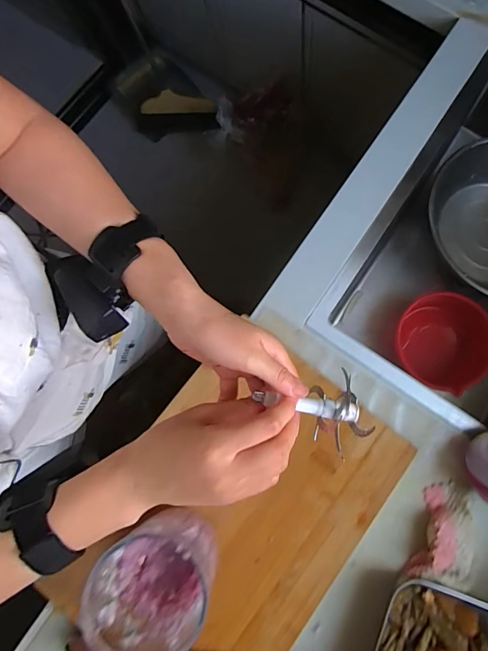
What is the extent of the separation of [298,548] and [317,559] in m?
0.026

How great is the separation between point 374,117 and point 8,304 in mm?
1065

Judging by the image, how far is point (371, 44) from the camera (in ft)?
2.597

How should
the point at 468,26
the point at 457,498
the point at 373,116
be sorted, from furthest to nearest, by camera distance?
the point at 373,116
the point at 468,26
the point at 457,498

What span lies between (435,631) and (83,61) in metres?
2.047

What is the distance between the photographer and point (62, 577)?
0.575 m

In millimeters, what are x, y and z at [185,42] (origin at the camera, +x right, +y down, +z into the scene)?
(-180, -994, 1304)

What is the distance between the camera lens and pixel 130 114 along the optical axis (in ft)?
4.866

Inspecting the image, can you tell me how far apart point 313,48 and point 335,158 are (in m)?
0.365

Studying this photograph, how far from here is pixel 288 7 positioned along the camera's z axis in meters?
0.850

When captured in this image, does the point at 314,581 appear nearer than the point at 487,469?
No

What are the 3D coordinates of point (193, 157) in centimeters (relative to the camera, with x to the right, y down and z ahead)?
(-16.4, -66.1, 149.4)

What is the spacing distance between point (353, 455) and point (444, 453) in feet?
0.422

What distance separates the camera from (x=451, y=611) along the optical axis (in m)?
0.478

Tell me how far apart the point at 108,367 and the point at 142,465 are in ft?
0.992

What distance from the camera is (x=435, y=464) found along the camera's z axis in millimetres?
515

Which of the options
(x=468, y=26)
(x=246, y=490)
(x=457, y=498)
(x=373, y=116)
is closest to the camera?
(x=246, y=490)

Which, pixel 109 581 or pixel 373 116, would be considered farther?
pixel 373 116

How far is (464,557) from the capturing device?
47.2 centimetres

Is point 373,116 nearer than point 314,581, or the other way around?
point 314,581

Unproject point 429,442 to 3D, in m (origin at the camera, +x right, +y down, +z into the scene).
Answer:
(0.265, 0.158, 0.522)

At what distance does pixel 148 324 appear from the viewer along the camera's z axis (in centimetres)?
66.5

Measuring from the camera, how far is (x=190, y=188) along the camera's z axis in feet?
5.088
